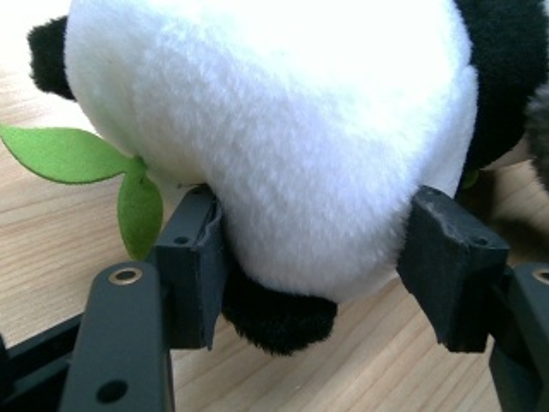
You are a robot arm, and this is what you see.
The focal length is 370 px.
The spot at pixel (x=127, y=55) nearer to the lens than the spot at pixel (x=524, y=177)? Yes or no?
Yes
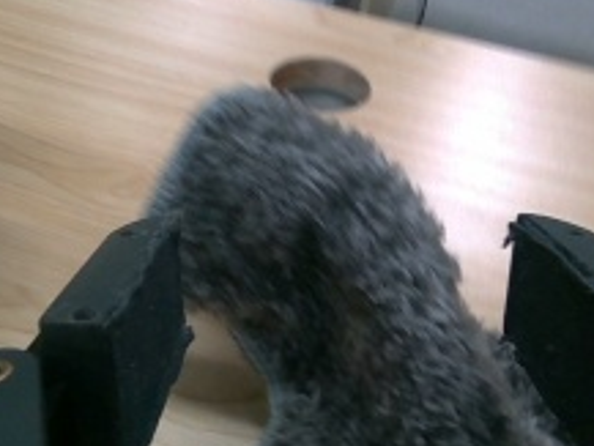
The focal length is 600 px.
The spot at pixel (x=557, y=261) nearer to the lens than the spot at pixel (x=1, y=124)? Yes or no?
Yes
